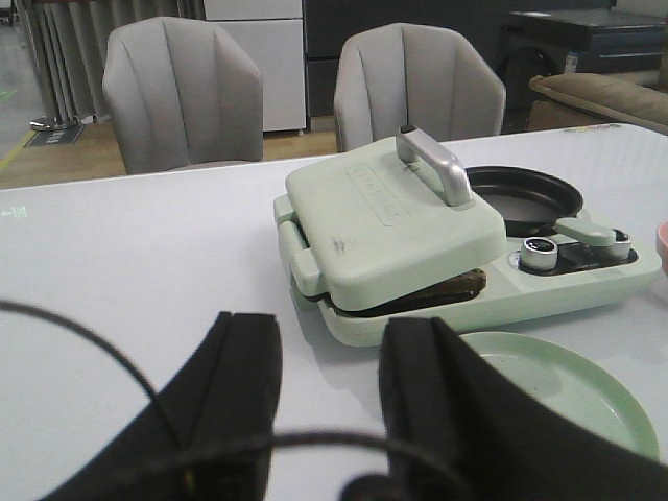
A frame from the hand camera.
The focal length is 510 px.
[INFO] closer to viewer the point at (504, 245) vs the point at (381, 119): The point at (504, 245)
[INFO] range to the point at (554, 166): 90 centimetres
[INFO] the point at (218, 399) distance from lens: 8 centimetres
